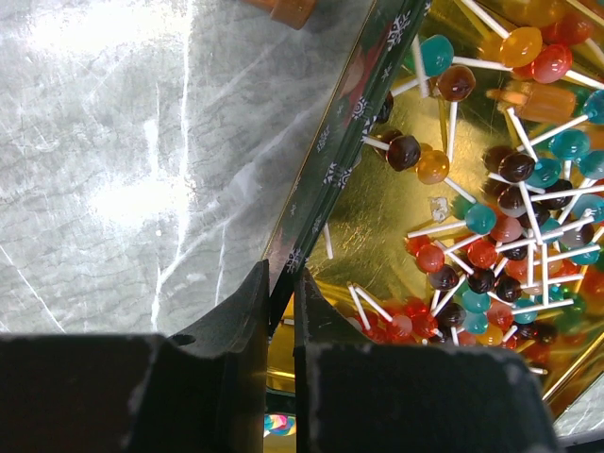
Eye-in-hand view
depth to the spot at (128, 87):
14.2 cm
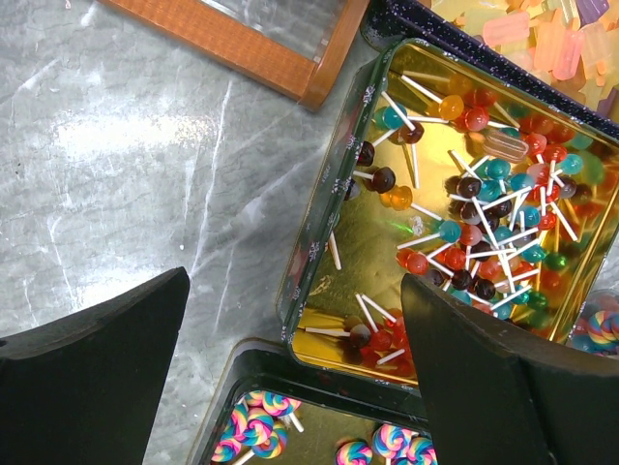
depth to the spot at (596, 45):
23.7 cm
